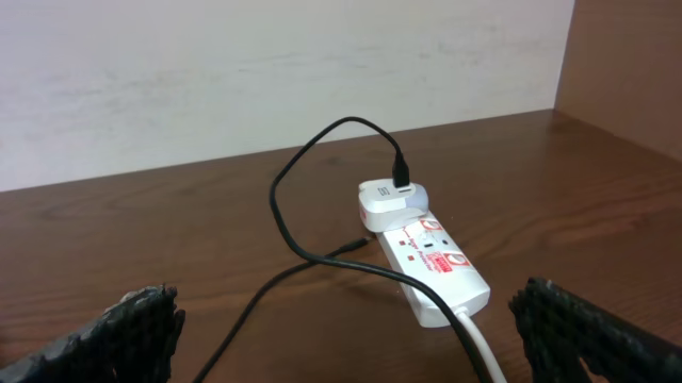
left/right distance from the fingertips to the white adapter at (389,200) Probably 4.9 cm right.
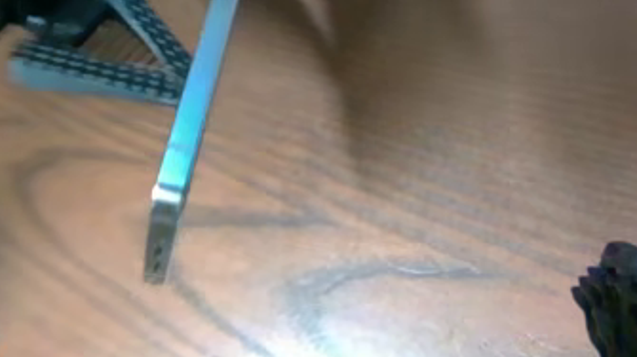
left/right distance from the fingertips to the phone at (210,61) Probably 1.4 cm left.
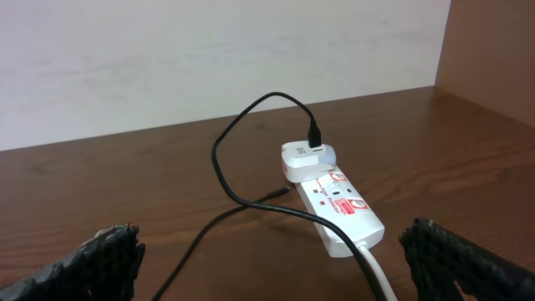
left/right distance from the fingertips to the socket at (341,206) Probably 8.2 cm right.
